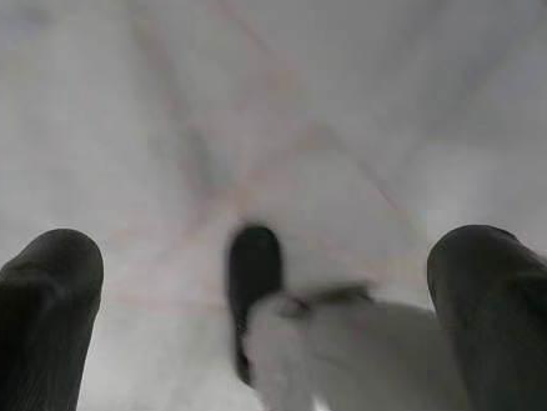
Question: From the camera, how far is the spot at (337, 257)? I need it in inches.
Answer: Around 24.1 inches.

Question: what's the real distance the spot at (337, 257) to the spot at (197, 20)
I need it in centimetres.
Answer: The distance is about 32.3 centimetres.

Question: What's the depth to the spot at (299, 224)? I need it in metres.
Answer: Somewhere near 0.609 metres.

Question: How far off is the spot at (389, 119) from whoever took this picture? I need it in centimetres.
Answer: Close to 61.7 centimetres.

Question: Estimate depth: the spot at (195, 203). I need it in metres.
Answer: Roughly 0.599 metres from the viewpoint.

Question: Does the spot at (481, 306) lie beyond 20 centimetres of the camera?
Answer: no

